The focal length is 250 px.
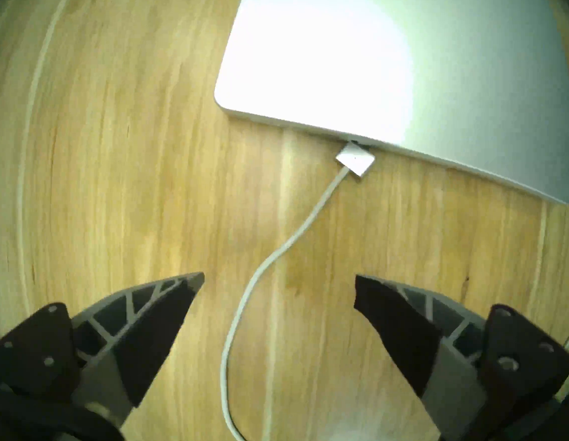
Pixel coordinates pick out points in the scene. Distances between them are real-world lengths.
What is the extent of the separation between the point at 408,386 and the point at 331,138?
0.156 metres

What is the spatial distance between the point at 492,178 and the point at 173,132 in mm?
178

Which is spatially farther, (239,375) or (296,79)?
(239,375)

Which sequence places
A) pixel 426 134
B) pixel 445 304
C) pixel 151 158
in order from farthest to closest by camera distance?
pixel 151 158 → pixel 426 134 → pixel 445 304

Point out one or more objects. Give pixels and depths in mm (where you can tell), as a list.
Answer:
- dark port (354, 140): 116 mm
- silver MacBook (410, 72): 108 mm
- charging cable (252, 279)

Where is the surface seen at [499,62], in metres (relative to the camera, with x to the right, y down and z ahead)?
(0.120, -0.086, 0.104)

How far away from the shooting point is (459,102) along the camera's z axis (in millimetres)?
108

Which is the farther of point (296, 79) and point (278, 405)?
point (278, 405)

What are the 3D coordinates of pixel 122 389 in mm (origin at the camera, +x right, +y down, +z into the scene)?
(-46, 49, 59)

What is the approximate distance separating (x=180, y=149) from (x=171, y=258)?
0.207 ft

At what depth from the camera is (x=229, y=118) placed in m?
0.129

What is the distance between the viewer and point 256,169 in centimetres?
13.1

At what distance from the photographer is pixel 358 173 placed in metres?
0.123

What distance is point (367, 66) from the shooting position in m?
0.109

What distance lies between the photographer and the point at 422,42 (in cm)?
10.6

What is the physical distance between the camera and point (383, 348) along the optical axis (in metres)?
0.134

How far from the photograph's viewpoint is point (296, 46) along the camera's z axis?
0.358 ft

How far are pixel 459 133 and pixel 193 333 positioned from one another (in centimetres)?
18.1
